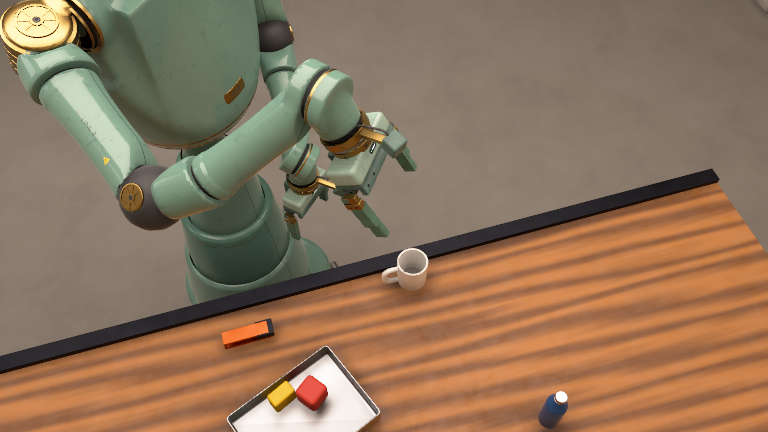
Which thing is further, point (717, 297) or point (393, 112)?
point (393, 112)

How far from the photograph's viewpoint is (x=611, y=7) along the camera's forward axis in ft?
10.699

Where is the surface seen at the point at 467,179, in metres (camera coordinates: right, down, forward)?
(0.330, -0.144, 2.714)

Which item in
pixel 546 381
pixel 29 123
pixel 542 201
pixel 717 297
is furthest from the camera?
pixel 29 123

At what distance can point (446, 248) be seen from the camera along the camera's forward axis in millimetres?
1538

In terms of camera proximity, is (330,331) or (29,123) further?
(29,123)

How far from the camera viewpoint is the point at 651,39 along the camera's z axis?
123.53 inches

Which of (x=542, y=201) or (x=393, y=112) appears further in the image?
(x=393, y=112)

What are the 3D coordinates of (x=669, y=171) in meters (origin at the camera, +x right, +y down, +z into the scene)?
(1.131, -0.176, 2.724)

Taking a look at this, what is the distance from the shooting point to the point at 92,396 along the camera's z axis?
54.17 inches

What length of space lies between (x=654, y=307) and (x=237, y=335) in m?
0.882

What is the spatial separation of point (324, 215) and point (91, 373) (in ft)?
4.334

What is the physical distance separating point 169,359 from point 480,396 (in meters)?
0.639

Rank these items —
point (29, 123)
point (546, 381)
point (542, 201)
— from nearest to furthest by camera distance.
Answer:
point (546, 381), point (542, 201), point (29, 123)

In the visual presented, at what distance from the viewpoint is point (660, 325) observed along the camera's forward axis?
1.445 meters

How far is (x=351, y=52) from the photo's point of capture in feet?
10.223

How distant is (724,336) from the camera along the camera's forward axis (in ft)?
4.690

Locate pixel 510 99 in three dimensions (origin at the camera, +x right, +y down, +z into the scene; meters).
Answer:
(0.542, -0.499, 2.946)

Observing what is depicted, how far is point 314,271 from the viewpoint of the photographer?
2199 mm

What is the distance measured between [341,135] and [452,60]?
2.311 meters

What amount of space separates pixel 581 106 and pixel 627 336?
1.683m

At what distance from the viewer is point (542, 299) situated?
1482 millimetres

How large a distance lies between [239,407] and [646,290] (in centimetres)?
88.8
